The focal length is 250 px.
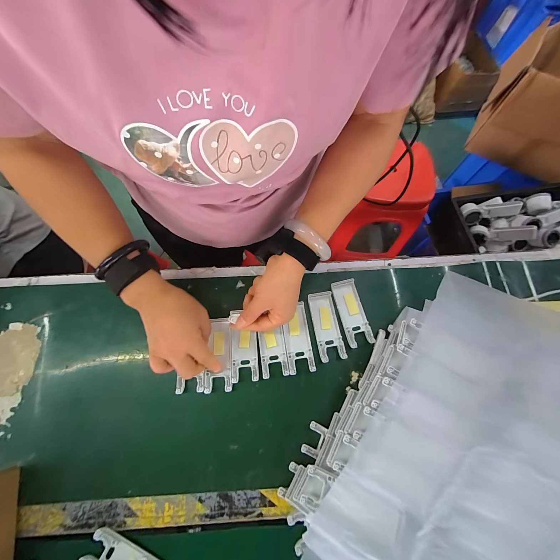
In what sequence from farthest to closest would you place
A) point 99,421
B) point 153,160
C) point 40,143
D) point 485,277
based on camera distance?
point 485,277
point 99,421
point 40,143
point 153,160

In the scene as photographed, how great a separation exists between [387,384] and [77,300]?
485mm

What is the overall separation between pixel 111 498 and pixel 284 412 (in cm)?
24.4

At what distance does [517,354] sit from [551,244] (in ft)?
2.832

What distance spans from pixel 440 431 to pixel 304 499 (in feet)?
0.561

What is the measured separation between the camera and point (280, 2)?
140 millimetres

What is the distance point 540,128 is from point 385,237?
0.659 m

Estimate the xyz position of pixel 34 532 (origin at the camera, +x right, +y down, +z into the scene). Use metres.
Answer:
(-0.310, 0.318, 0.312)

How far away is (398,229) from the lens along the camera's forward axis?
132.6 centimetres

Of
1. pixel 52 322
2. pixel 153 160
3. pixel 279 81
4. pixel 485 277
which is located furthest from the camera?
pixel 485 277

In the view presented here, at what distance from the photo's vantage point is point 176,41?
152 millimetres

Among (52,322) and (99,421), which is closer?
(99,421)

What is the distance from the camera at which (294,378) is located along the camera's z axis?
36.7 cm

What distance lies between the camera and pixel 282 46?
15.2 cm

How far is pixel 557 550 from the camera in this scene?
245 millimetres

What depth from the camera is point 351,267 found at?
42.8 cm

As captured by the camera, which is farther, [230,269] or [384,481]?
[230,269]

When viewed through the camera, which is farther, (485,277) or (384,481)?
(485,277)

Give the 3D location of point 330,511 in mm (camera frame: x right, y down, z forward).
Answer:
(56, 253, 270)

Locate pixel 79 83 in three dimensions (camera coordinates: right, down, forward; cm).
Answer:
(-12.4, -12.2, 15.3)

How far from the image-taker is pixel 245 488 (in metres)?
0.325

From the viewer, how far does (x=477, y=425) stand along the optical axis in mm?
269

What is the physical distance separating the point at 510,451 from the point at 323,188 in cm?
35.0
